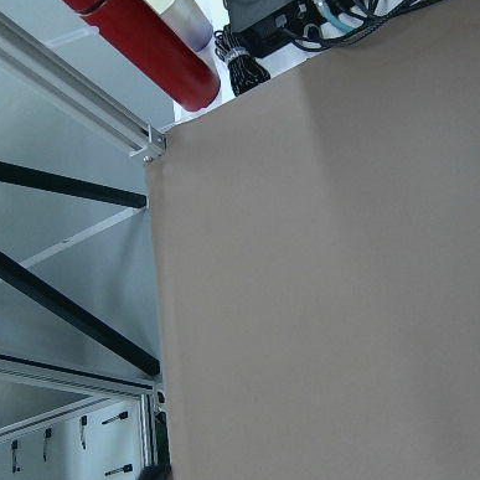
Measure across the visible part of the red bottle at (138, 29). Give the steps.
Physical span ≈ 5.8 cm
Edges: (119, 51), (154, 13)
Span in the image = sqrt((154 - 119)^2 + (51 - 13)^2) = 52 px
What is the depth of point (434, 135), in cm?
52.4
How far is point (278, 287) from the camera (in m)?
0.55
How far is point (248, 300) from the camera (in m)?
0.56
